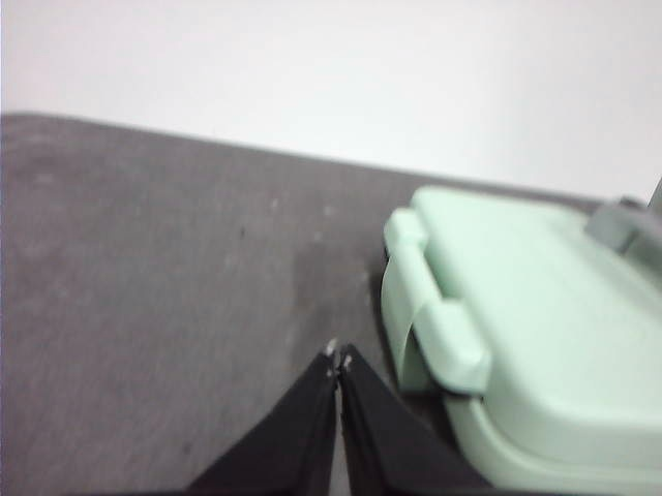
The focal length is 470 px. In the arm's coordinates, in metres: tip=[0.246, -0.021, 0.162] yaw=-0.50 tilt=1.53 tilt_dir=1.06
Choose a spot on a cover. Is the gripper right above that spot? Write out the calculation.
Cover: pixel (538, 311)
Going straight down, the gripper lands: below the image
Gap right in the image ≈ 0.121 m
Gap up in the image ≈ 0.130 m
Image right, in the arm's axes = (cos(yaw), sin(yaw)) = (cos(-0.50), sin(-0.50)) = (0.878, -0.479)
Image up, in the arm's axes = (-sin(yaw), cos(yaw)) = (0.479, 0.878)
Move = gap right × image right + gap up × image up = 0.121 × (0.878, -0.479) + 0.130 × (0.479, 0.878) = (0.169, 0.056) m
Target = tip + move = (0.246, -0.021) + (0.169, 0.056) = (0.415, 0.035) m
Length of the move = √(0.169² + 0.056²) = 0.178 m
Lined up (within 0.02 m)? 0.178 ≥ 0.02, so no
